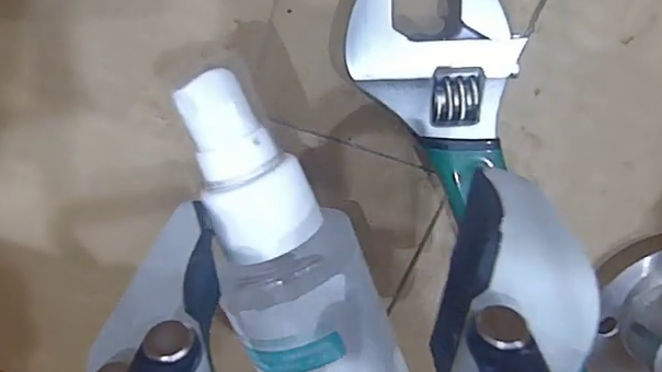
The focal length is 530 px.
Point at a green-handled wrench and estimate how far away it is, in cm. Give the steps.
Pixel: (441, 86)
Edge pixels: (393, 111), (510, 25)
Span in the image = sqrt((510 - 393)^2 + (111 - 25)^2) = 145 px
True span ≈ 3.5 cm
Depth = focal length * true span / span in the image = 530 * 3.5 / 145 = 12.8 cm
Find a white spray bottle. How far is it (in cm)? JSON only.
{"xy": [299, 299], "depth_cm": 11.3}
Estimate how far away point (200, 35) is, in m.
0.130
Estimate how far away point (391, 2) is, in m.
0.128
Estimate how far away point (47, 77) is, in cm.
13.1
